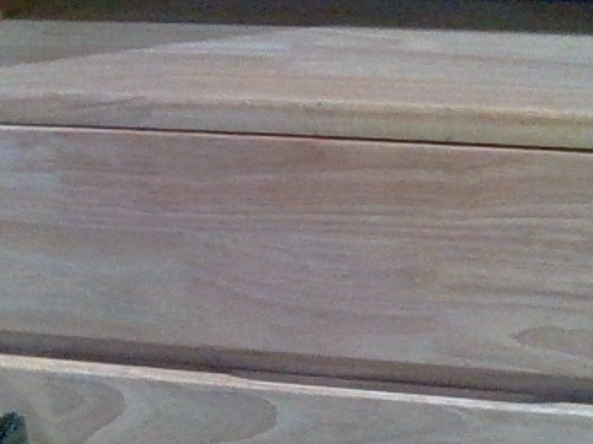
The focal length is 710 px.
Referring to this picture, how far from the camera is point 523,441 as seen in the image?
0.416 m

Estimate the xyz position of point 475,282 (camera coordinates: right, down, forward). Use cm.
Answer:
(9.1, 3.1, 36.6)

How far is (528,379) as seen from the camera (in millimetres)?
402

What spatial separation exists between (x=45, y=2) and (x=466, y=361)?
413 millimetres

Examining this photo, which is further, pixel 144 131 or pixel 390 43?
pixel 390 43

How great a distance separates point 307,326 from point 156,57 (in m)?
0.173

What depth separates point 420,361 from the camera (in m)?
0.394

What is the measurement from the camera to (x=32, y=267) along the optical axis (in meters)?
0.384

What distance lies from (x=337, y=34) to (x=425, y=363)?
21.4 cm

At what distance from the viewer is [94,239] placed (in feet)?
1.220

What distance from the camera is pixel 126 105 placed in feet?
1.115

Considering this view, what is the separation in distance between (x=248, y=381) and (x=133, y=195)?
137mm

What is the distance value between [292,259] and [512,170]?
0.115 metres

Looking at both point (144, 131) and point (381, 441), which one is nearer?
point (144, 131)

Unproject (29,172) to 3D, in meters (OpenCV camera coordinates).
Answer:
(-0.137, -0.025, 0.357)

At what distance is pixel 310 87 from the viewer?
35.2cm

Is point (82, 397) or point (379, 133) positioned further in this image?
point (82, 397)

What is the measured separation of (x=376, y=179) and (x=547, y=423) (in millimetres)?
185

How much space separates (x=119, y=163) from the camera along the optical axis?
35.1cm

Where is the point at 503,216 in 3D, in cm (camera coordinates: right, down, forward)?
(10.0, -0.2, 34.9)

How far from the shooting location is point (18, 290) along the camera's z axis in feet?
1.288
